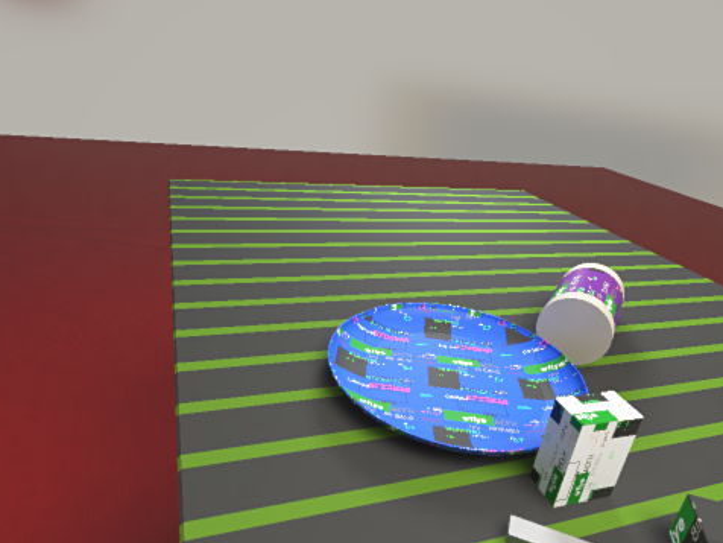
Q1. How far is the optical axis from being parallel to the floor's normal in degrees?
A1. approx. 67°

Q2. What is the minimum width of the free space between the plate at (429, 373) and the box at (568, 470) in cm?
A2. approx. 0.5 centimetres

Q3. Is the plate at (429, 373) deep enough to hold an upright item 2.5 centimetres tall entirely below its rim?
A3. nope

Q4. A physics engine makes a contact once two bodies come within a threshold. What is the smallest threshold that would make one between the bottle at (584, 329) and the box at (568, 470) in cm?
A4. approx. 12.2 centimetres

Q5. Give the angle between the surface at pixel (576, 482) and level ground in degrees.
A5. approx. 90°

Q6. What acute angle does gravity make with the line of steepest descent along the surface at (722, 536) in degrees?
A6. approx. 90°

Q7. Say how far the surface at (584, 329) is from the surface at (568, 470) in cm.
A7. approx. 16.6 centimetres

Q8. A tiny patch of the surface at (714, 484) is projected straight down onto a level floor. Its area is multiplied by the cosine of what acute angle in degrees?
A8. approx. 0°

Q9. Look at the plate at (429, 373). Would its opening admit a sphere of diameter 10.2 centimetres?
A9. yep

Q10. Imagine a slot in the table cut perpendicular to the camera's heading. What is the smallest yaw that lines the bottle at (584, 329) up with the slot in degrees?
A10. approx. 60°

